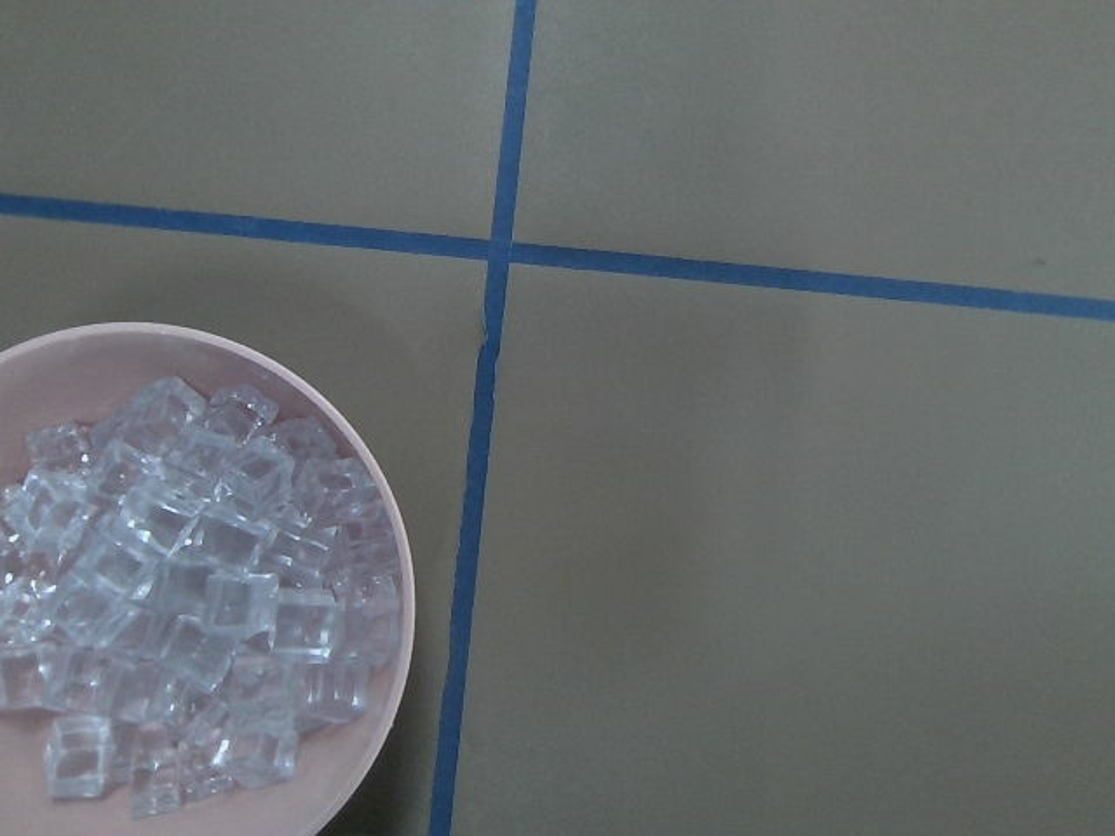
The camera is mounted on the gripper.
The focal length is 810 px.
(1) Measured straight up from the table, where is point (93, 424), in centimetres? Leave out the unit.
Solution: 4.4
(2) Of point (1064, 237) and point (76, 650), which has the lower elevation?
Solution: point (1064, 237)
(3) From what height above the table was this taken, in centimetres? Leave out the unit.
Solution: 38.1
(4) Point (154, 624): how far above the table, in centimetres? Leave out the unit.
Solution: 5.7
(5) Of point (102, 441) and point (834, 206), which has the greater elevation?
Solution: point (102, 441)
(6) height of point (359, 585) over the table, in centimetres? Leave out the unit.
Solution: 5.5
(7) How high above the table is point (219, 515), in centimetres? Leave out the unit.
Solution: 5.8
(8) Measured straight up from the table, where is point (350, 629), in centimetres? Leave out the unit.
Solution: 5.5
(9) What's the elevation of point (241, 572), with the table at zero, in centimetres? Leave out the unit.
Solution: 5.9
